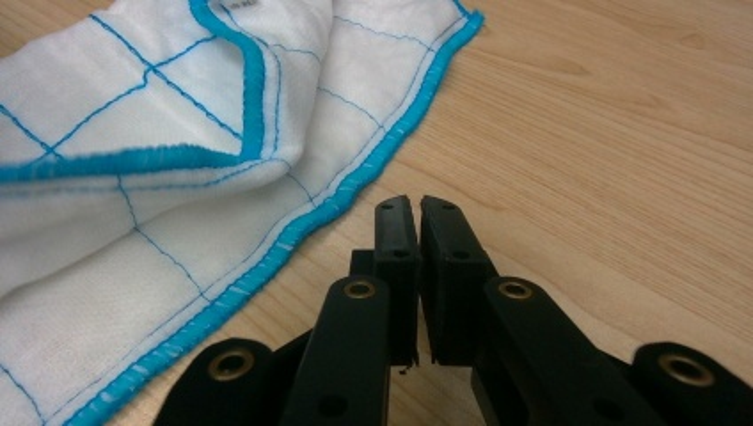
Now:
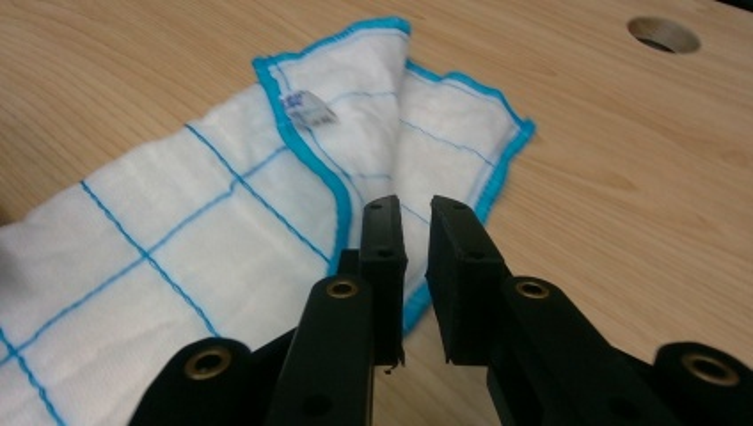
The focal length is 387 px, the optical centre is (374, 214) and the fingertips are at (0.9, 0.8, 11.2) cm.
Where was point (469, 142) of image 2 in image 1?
[411, 31]
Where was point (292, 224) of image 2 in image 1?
[211, 111]
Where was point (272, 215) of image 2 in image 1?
[189, 103]
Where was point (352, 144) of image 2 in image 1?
[274, 21]
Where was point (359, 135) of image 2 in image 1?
[282, 14]
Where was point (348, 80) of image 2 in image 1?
out of view
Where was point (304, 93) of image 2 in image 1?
out of view
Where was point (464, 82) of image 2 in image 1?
out of view
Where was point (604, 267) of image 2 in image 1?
[552, 146]
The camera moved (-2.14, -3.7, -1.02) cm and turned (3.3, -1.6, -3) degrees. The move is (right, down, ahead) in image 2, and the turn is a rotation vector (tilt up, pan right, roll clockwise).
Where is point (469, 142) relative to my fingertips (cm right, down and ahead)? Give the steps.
In image 1: (411, 31)
Lens distortion: small
With the camera's turn undone = (411, 31) rotated by (-3.3, 1.6, 3) degrees = (430, 59)
Shift in y = 59 - 142 = -83 px
Pixels from centre = 59 - 214 = -155 px
Depth = (focal length · move down - pixels from centre · move ahead) / shift = (387 · (-3.7) - (-155) · (-1.02)) / (-83) = (-1431.9 - 158.1) / (-83) = -1590 / (-83) = 19.2 cm
Right of the camera = (x - centre x) · depth / focal length = (469 - 374) · 19.2 / 387 = 4.7 cm
Down from the camera = (y - centre y) · depth / focal length = (142 - 214) · 19.2 / 387 = -3.6 cm
Offset = (right, down, depth) - fingertips = (4.7, -3.6, 19.2) - (0.9, 0.8, 11.2) = (3.8, -4.4, 8.0) cm
Between the fingers? no
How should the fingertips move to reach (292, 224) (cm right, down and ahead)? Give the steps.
In image 1: (211, 111)
Lens distortion: small
With the camera's turn undone = (211, 111) rotated by (-3.3, 1.6, 3) degrees = (231, 128)
Shift in y = 128 - 224 = -96 px
Pixels from centre = 128 - 214 = -86 px
Depth = (focal length · move down - pixels from centre · move ahead) / shift = (387 · (-3.7) - (-86) · (-1.02)) / (-96) = (-1431.9 - 87.72) / (-96) = -1519.62 / (-96) = 15.8 cm
Right of the camera = (x - centre x) · depth / focal length = (292 - 374) · 15.8 / 387 = -3.3 cm
Down from the camera = (y - centre y) · depth / focal length = (224 - 214) · 15.8 / 387 = 0.4 cm
Offset = (right, down, depth) - fingertips = (-3.3, 0.4, 15.8) - (0.9, 0.8, 11.2) = (-4.2, -0.4, 4.6) cm
Between the fingers? no
